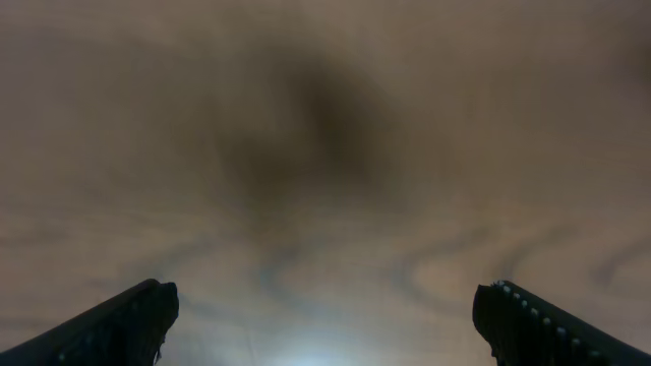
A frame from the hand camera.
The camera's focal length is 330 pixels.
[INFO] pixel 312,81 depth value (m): 0.320
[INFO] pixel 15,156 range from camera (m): 0.273
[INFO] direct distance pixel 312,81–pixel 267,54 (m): 0.053
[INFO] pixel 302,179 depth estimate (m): 0.294
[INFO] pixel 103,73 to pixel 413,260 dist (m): 0.326
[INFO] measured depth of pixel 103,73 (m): 0.299
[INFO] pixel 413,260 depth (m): 0.286
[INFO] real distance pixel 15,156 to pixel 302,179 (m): 0.240
